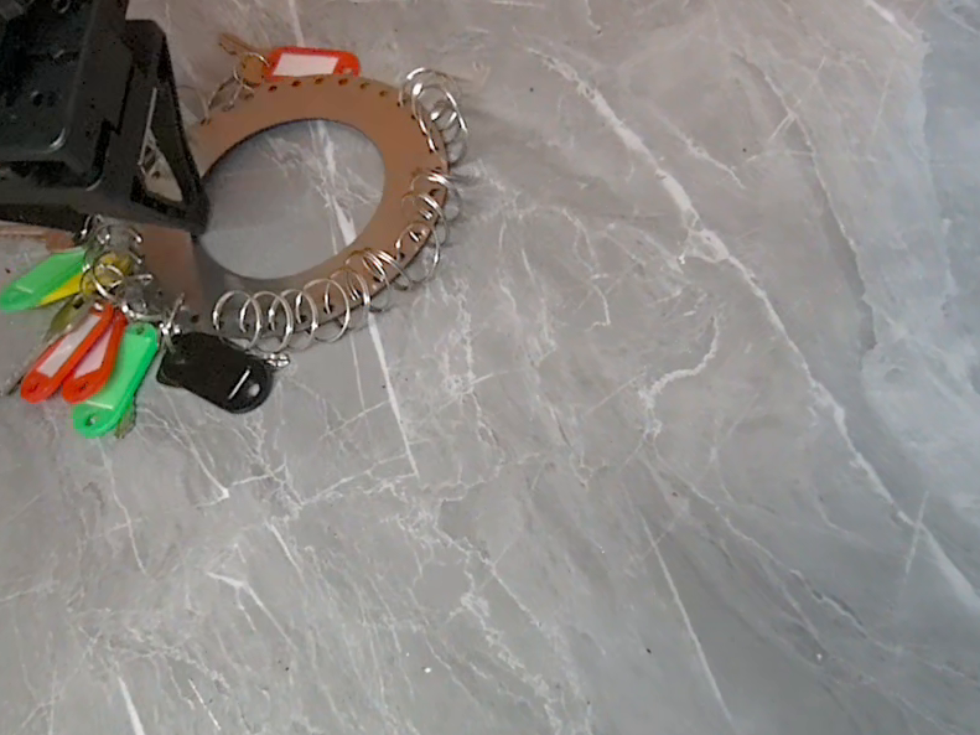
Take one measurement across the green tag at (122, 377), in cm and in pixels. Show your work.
Real size ≈ 4.7 cm
Edges: (84, 435), (156, 327)
Size in pixels = √((156 - 84)² + (435 - 327)²) = 130 px
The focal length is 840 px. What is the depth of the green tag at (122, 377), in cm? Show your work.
Depth = focal length · real size / size in pixels = 840 · 4.7 / 130 = 30.4 cm
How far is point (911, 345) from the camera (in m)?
0.279
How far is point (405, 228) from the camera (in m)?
0.331
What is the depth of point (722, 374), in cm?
28.6
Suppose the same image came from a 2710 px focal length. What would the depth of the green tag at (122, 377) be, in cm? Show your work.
Depth = focal length · real size / size in pixels = 2710 · 4.7 / 130 = 98.0 cm
